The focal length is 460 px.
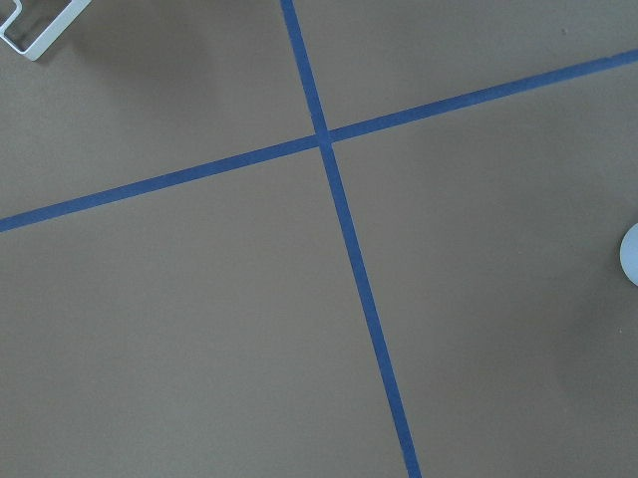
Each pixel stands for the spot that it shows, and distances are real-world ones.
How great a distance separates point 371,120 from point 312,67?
62 millimetres

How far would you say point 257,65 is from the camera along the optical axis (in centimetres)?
36.0

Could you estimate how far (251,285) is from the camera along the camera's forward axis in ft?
1.19

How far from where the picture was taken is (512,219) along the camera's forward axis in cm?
36.3

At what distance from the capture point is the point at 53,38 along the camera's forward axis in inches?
14.00

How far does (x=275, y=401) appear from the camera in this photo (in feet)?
1.19

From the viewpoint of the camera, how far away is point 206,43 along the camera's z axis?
0.36 m

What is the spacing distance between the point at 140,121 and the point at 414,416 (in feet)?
1.03

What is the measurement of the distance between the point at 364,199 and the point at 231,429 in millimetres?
208

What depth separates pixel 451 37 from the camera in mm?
361

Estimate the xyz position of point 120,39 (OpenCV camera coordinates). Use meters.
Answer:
(-0.155, -0.157, 0.359)

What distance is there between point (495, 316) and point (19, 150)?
39.4 cm

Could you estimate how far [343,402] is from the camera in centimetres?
36.3

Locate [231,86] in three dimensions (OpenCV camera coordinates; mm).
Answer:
(-68, -121, 360)

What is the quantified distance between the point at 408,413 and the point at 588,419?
0.470 feet

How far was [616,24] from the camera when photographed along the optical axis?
0.36 meters

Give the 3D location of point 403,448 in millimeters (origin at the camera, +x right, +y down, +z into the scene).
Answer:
(66, 163, 364)

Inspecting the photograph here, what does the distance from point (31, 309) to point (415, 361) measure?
0.993 feet
